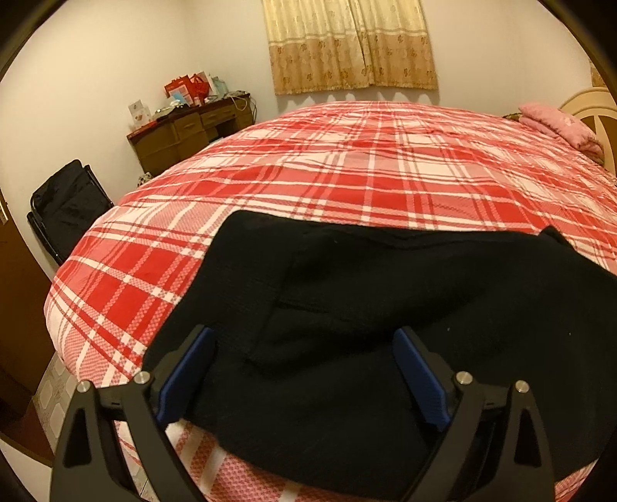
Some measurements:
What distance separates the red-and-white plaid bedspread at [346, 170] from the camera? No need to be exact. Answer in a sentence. Relative to the camera, the red-and-white plaid bedspread at [346, 170] sits at a depth of 238 millimetres.
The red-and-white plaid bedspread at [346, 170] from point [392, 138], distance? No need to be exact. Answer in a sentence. The red-and-white plaid bedspread at [346, 170] and point [392, 138] are 176 millimetres apart.
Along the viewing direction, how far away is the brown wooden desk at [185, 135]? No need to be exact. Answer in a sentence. The camera depth at the brown wooden desk at [185, 135] is 1256 millimetres.
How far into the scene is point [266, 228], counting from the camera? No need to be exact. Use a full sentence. The distance between the camera and point [266, 228] comes out to 131 millimetres.
